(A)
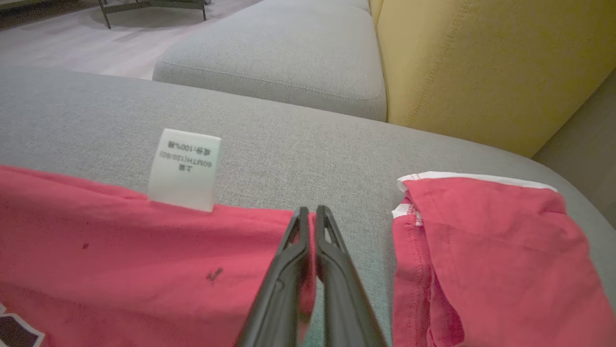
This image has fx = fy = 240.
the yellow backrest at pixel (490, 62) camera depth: 38.0 cm.
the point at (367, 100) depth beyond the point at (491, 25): 18.0 cm.
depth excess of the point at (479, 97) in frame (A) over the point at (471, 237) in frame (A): 25.3 cm.
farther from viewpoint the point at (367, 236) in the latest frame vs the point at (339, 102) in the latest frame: The point at (339, 102) in the latest frame.
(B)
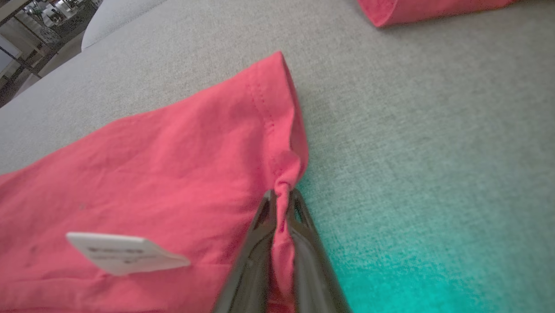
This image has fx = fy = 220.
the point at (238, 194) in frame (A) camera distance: 21.5 cm.
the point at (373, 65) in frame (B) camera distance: 11.2 cm.
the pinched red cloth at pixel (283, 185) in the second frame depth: 8.8 cm.
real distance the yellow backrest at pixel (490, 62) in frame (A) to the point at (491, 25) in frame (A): 5.7 cm.
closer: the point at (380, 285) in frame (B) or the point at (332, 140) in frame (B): The point at (380, 285) in frame (B).
